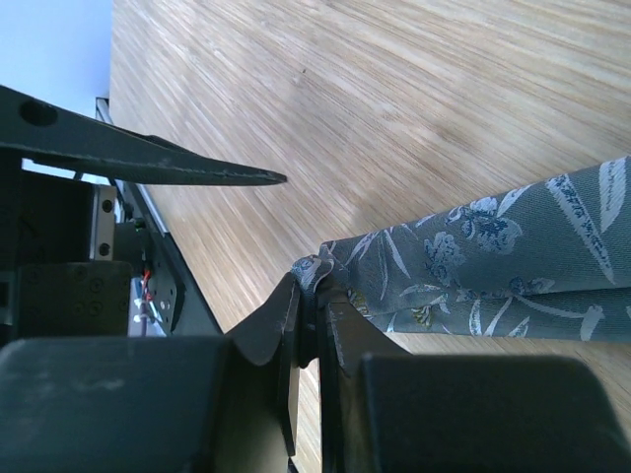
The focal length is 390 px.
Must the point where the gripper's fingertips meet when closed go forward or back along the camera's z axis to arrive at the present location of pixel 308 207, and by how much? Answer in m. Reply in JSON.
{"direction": "forward", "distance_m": 0.055}

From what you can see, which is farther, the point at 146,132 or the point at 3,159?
the point at 146,132

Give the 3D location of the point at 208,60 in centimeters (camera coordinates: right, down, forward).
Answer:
(-7.9, -12.8, 27.9)

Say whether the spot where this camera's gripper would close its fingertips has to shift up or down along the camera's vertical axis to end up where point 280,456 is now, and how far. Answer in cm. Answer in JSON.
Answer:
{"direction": "down", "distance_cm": 2.8}

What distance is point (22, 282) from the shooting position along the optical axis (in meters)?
0.137

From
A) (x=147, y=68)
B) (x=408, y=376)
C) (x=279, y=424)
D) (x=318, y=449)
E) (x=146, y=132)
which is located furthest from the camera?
(x=146, y=132)

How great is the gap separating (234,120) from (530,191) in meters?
0.201

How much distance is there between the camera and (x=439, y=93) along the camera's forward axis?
5.39 inches

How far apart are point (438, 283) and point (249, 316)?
0.068 meters

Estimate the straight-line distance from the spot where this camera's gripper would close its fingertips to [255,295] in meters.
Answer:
0.119

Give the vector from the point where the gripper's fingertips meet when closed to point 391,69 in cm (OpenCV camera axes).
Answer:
(3.2, -8.4, 0.3)

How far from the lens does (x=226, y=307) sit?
0.985 feet

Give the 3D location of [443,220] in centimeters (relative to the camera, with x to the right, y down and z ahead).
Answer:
(4.2, -0.5, 13.0)

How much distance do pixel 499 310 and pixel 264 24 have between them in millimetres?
195

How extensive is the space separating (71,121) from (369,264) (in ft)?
0.370

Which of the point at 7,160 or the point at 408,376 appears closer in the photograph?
the point at 408,376

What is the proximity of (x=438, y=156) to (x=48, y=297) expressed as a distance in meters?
0.155

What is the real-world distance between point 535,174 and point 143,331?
45.0 cm

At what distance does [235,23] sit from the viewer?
0.801 ft

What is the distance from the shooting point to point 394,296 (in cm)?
14.4

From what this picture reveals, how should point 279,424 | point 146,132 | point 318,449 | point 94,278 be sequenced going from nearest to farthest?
point 279,424 < point 94,278 < point 318,449 < point 146,132

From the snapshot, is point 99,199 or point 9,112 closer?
point 9,112

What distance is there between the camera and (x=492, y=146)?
12.4 centimetres

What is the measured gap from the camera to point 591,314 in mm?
101

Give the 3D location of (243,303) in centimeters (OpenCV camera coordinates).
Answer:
(-5.3, 4.8, 27.6)

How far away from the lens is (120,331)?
6.85 inches

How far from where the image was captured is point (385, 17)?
0.498 ft
